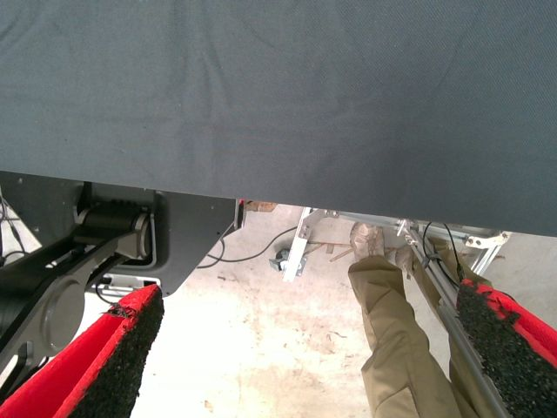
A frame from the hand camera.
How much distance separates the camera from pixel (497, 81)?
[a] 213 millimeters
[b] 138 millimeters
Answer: a
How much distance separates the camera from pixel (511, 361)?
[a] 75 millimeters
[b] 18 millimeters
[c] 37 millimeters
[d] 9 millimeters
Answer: a
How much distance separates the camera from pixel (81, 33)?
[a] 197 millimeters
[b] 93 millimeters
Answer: a
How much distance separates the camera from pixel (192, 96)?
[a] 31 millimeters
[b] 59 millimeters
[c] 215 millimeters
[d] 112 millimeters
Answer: c
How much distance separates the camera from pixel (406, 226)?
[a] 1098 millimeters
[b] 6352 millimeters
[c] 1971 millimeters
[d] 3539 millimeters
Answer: a
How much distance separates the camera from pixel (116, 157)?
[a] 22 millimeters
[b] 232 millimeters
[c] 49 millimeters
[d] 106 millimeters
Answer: b
